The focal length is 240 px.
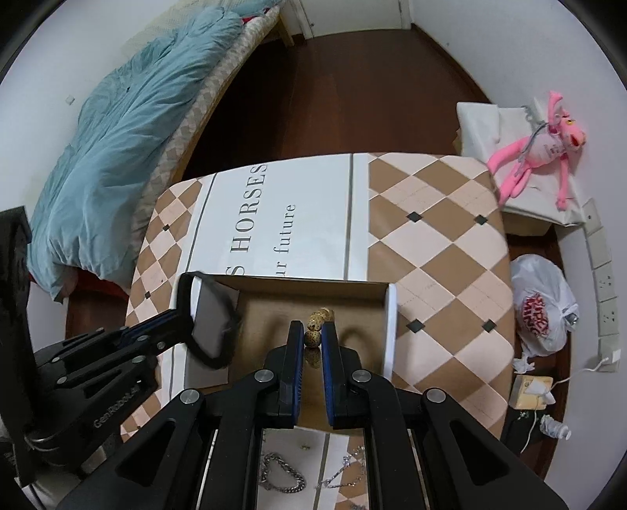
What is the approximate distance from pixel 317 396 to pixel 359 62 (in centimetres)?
166.3

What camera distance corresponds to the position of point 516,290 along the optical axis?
1.547ft

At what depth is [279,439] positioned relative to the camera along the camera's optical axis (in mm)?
218

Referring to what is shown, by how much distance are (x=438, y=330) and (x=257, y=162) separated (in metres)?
0.99

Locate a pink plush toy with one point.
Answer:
(537,153)

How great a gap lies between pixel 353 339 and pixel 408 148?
841 mm

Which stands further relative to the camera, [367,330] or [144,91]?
[144,91]

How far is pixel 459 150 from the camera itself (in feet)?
2.06

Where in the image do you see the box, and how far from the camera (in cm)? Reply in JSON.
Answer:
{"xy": [392, 326], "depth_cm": 16.2}

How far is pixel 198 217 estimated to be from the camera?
34.7 centimetres

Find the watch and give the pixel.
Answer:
(220, 326)

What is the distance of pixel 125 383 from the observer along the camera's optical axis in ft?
0.25

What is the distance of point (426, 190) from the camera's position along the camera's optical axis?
0.855 ft

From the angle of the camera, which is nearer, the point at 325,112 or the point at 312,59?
the point at 325,112

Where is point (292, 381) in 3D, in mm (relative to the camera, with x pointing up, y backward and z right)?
(-39, -75, -6)

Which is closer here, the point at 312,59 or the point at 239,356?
the point at 239,356

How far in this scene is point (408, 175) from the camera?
0.895 feet

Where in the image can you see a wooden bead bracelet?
[319, 318]

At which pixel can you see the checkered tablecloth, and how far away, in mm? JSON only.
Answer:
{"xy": [439, 243], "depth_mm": 238}

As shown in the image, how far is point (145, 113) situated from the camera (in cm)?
39.4

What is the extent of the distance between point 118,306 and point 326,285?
1.27 meters

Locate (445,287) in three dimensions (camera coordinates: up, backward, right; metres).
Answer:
(-0.022, -0.223, 0.139)
